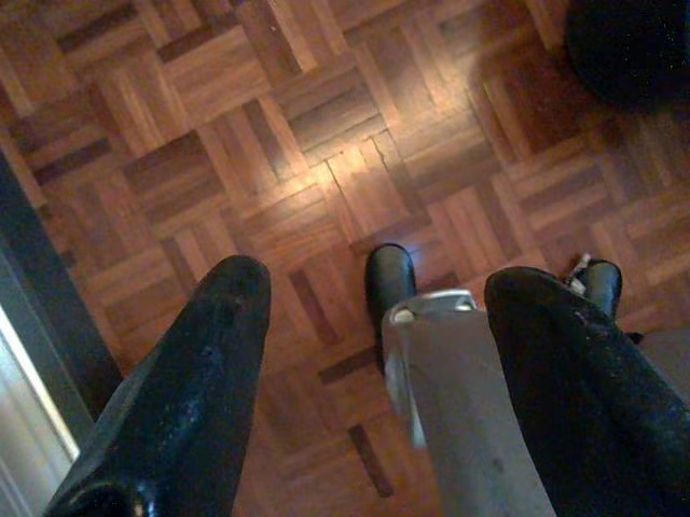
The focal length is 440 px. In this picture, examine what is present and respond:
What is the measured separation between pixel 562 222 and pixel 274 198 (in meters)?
0.423

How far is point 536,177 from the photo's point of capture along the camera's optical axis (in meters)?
0.628

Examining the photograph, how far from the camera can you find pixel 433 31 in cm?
61.2

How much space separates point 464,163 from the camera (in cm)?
62.7

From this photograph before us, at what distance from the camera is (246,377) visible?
0.078m

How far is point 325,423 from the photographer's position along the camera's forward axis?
653 millimetres

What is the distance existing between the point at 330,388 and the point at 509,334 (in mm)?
589

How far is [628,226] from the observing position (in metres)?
0.632

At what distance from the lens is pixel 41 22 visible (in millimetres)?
605

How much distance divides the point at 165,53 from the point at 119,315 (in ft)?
1.259

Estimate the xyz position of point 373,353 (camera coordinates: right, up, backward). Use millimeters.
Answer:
(41, -143, -643)

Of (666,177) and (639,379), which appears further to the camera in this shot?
(666,177)

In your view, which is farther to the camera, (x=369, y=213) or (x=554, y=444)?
(x=369, y=213)

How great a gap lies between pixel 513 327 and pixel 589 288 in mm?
614

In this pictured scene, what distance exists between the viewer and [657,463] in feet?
0.176

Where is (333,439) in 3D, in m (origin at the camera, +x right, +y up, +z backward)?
(-0.018, -0.277, -0.654)

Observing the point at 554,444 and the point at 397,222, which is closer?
the point at 554,444

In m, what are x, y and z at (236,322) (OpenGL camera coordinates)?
(-0.018, -0.011, -0.072)

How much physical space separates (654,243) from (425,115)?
0.390m

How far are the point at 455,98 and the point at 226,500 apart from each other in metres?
0.636

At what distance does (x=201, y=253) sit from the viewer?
0.634 m
